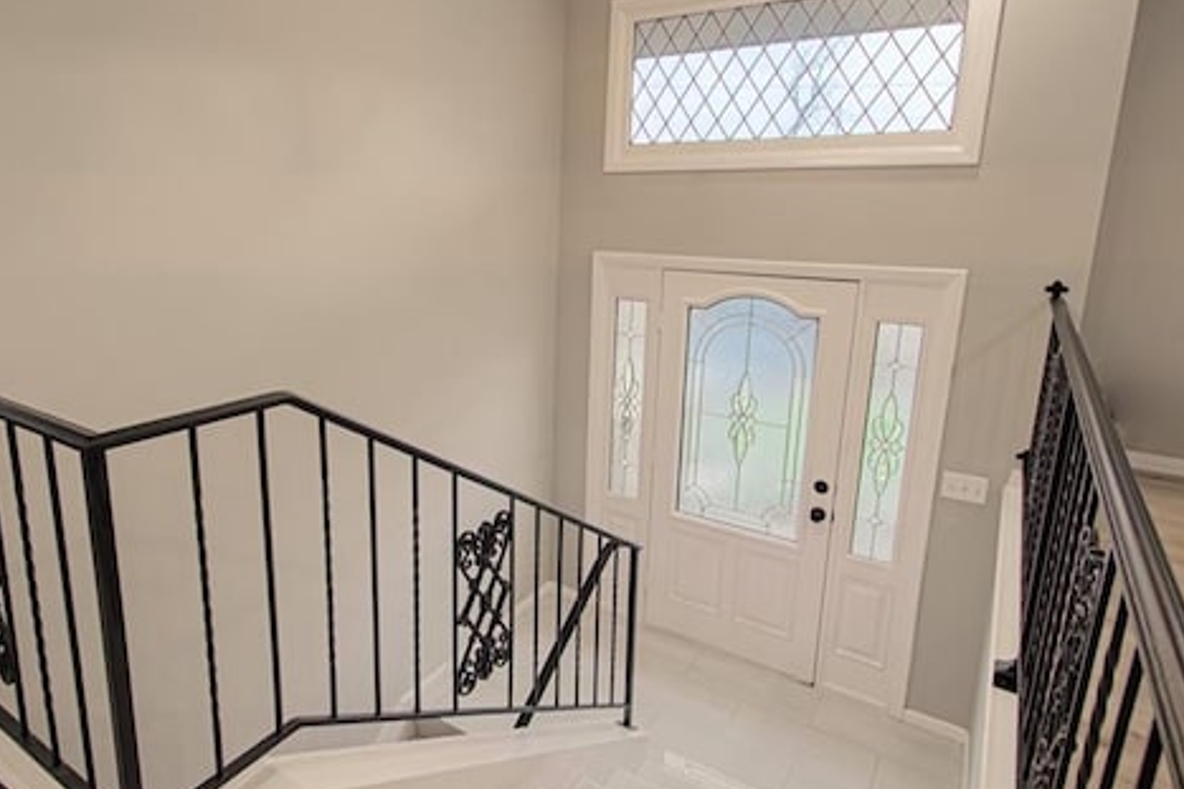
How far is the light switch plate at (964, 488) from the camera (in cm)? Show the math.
Edges: (939, 484), (988, 492)
Physical span ≈ 23.2 cm
Apparent span = √((988 − 939)² + (492 − 484)²) = 50 px
Focal length ≈ 760 px
Distance = focal length × physical span ÷ apparent span = 760 × 23.2 ÷ 50 = 352.6 cm
